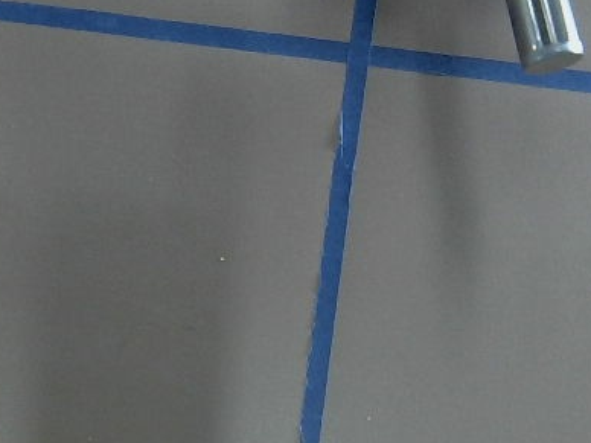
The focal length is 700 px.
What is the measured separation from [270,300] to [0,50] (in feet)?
0.573

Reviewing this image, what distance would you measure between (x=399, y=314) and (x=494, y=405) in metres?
0.061

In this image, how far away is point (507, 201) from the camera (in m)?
0.332

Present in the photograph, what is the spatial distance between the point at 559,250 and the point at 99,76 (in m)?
0.232

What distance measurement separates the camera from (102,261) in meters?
0.334

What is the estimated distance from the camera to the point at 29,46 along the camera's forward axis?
332 mm

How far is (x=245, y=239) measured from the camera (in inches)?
13.12

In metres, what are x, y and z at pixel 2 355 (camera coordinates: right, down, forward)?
(-0.138, 0.063, 0.336)

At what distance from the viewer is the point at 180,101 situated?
0.332m

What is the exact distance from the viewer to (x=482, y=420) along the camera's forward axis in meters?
0.335

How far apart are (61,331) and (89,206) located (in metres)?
0.060

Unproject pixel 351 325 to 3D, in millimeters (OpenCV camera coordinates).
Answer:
(26, 49, 334)

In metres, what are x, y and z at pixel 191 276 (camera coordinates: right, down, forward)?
(-0.049, 0.026, 0.334)

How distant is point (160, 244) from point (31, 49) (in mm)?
112

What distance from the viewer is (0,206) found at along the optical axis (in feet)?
1.095

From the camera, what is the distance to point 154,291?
0.334m

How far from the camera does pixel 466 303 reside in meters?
0.333

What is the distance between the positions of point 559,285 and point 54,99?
254 mm

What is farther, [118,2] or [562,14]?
[118,2]

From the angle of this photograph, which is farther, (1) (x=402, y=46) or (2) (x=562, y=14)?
(1) (x=402, y=46)

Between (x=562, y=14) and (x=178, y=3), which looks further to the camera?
(x=178, y=3)
